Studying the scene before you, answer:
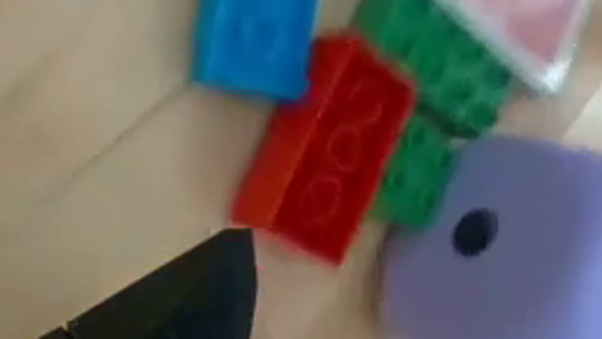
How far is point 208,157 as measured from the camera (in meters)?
0.22

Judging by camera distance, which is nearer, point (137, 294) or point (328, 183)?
point (137, 294)

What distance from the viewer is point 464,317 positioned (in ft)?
0.75

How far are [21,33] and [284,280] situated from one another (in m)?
0.11

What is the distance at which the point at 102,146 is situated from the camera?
0.20 m

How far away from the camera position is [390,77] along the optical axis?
0.755 feet

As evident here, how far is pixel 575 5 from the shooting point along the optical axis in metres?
0.29

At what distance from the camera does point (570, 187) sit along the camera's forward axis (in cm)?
22.6

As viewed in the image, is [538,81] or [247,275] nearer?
[247,275]

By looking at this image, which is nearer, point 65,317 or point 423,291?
point 65,317

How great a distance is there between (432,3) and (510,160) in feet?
0.19

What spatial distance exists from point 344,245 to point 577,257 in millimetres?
70

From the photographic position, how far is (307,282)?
0.807ft

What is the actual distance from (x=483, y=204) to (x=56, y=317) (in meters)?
0.13

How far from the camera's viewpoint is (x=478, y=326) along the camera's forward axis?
0.23m

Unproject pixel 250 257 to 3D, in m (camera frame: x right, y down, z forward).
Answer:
(-0.006, 0.012, 0.104)

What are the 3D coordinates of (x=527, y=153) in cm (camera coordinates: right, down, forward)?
(7.5, -0.5, 24.1)
